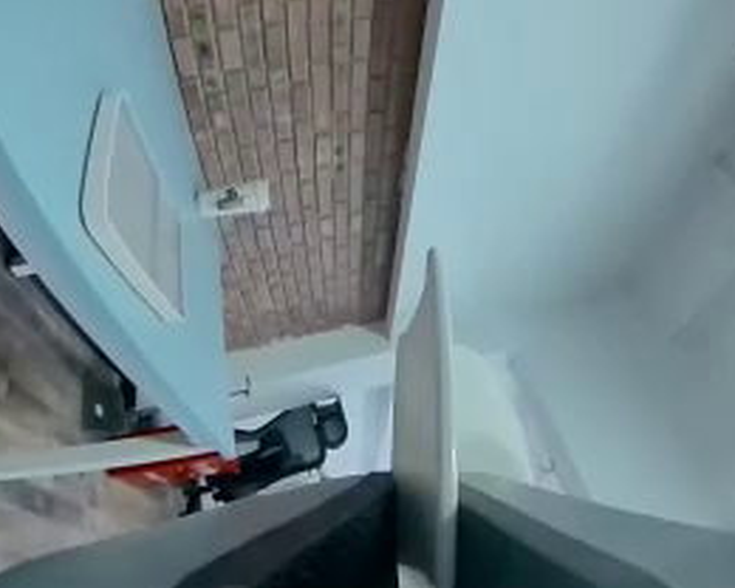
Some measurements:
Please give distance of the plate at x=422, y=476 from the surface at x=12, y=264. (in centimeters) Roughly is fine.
Approx. 167 centimeters
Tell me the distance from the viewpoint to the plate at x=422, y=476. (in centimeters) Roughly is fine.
Approx. 10 centimeters
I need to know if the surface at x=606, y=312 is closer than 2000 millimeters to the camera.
No
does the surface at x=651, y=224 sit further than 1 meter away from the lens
Yes
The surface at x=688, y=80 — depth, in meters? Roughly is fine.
Approx. 1.25 meters
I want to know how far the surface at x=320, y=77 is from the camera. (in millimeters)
Approx. 1142 millimeters
